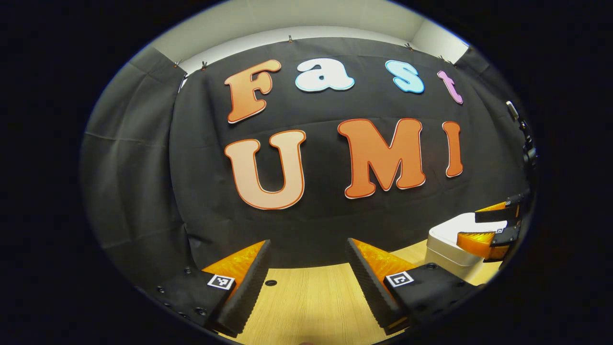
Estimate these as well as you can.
Input: depth from camera for the spot at 205,212
a: 51.0 cm b: 29.5 cm
Output: a
Input: Say whether the spot at 334,263 is located less than 70 cm from the camera that shot this.
a: Yes b: No
Output: a
Input: Can you tell how far the spot at 396,223 is from the camera?
a: 84.4 cm b: 51.8 cm
Output: b
Input: How much distance lies between the spot at 318,237 and the spot at 279,99, point to point?
a: 138.5 cm b: 91.4 cm c: 60.4 cm
Output: c
Input: What's the distance between the spot at 205,212 and the spot at 419,262?
a: 50.1 cm b: 90.7 cm
Output: b
Input: Work out how far the spot at 279,99 is from the camera's viewpoint.
a: 49.7 cm b: 28.8 cm
Output: a
Input: Along the viewing direction, how far away is the spot at 419,262?
a: 39.0 cm b: 75.1 cm c: 20.3 cm d: 144.6 cm
Output: a
Input: What distance separates the spot at 318,237 from the camera?
a: 53.0 cm b: 92.6 cm c: 30.3 cm
Output: a
